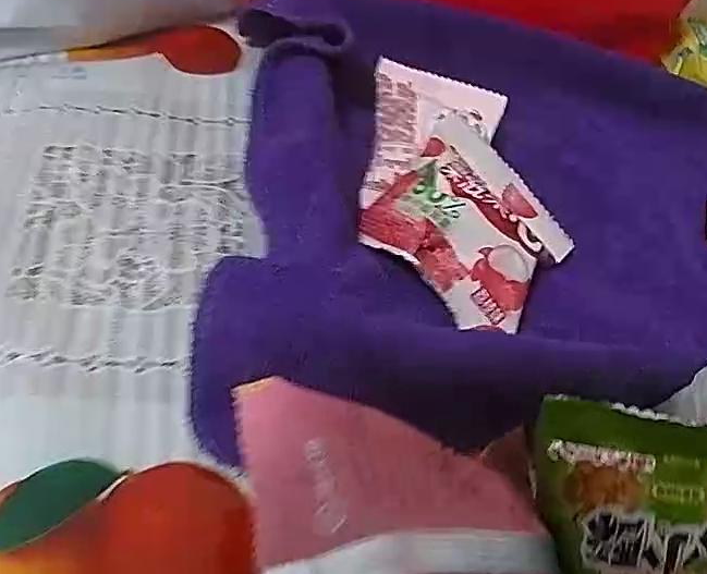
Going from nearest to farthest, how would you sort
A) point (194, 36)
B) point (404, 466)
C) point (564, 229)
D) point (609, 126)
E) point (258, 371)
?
point (404, 466), point (258, 371), point (564, 229), point (194, 36), point (609, 126)

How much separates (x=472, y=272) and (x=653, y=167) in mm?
181

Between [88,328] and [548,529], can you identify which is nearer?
[548,529]

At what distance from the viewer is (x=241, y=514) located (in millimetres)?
164

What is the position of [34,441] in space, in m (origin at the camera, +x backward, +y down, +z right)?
(-0.162, 0.038, -0.086)

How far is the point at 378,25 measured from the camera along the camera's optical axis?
0.994ft

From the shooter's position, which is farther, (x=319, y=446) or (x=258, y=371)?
(x=258, y=371)

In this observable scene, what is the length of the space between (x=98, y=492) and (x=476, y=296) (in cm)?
12.3

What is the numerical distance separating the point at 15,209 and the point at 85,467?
0.104 metres

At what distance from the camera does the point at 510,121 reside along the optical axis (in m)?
0.311

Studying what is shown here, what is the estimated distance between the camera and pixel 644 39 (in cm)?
34.8

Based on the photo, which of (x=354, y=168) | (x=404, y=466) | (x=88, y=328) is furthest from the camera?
(x=354, y=168)

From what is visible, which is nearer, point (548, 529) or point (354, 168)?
point (548, 529)

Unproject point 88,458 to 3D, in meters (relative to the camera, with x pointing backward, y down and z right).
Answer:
(-0.163, 0.043, -0.070)

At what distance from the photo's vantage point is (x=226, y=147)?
25.7 centimetres

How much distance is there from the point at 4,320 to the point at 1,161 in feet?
0.257

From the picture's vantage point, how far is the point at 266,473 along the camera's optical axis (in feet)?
0.422

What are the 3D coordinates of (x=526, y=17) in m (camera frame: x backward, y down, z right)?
(-0.335, -0.149, 0.091)

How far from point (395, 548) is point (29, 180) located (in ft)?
0.621

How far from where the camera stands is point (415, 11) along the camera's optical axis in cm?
30.4

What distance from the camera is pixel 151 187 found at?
0.234 metres

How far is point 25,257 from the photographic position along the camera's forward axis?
201 mm

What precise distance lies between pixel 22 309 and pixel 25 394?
0.100ft
